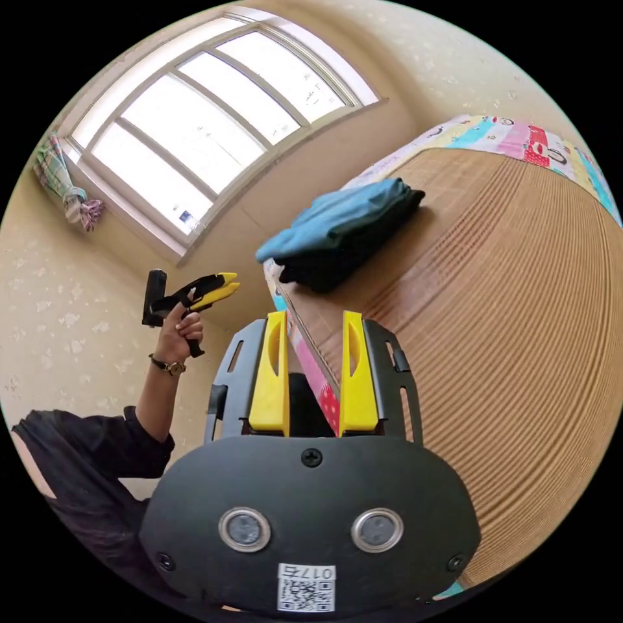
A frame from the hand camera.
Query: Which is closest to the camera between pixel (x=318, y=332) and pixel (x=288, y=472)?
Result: pixel (x=288, y=472)
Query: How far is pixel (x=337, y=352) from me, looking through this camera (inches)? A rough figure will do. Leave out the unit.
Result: 11
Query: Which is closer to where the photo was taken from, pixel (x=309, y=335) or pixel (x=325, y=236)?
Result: pixel (x=325, y=236)
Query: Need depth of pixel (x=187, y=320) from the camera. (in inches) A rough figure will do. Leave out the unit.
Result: 12
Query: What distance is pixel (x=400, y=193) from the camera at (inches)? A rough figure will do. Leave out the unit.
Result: 11
